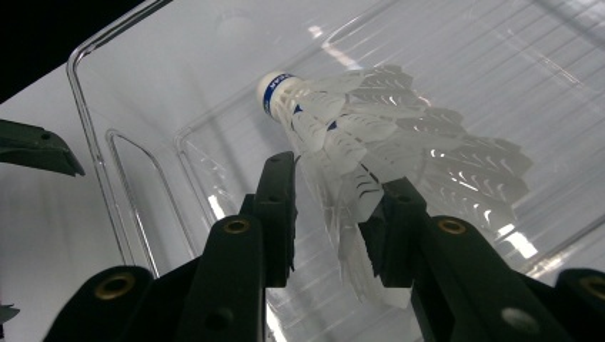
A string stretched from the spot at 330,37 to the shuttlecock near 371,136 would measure 0.119 m.
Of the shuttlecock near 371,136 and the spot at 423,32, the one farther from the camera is the spot at 423,32.
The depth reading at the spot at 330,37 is 0.202 m.
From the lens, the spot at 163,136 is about 0.204 m away.
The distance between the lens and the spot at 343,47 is 0.196 m.
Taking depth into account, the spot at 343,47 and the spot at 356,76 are 0.059 m apart.
